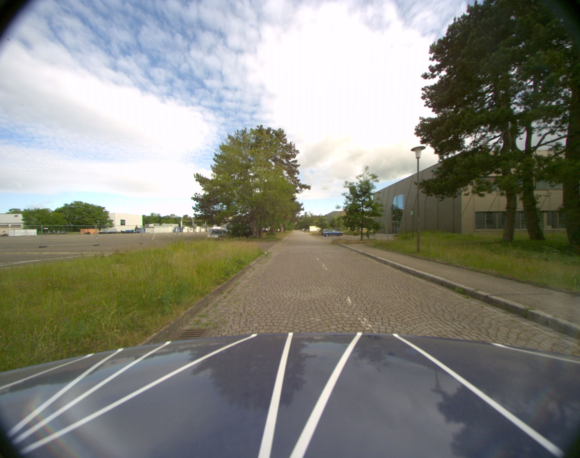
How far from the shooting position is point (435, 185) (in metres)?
13.0

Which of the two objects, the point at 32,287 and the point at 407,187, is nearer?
the point at 32,287

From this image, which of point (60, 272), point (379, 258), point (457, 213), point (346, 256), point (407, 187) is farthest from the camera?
point (407, 187)

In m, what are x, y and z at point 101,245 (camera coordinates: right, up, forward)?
(-19.15, -1.47, 20.60)

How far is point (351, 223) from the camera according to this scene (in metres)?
20.9

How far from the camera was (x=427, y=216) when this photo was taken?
98.0 feet

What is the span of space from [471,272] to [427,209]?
90.0 feet

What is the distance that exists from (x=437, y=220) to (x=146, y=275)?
32847 mm

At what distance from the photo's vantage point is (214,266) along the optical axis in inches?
257

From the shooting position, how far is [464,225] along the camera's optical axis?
2342 centimetres

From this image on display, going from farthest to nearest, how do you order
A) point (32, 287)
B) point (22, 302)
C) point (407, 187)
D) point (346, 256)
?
point (407, 187) > point (346, 256) > point (32, 287) > point (22, 302)

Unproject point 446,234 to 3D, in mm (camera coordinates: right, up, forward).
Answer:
(17049, -393, 22294)

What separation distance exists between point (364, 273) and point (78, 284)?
827 centimetres

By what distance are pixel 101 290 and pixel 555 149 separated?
58.3 feet

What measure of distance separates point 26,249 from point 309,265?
83.5 ft

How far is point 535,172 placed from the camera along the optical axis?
9041 mm

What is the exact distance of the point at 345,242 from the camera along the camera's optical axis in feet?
65.0

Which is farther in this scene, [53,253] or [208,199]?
[208,199]

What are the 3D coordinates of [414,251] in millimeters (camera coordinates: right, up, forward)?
(6605, -1112, 10929)

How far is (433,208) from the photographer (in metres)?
28.6

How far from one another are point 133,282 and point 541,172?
15.7m

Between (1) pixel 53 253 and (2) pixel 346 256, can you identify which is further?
(1) pixel 53 253

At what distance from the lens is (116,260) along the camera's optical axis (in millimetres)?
7696
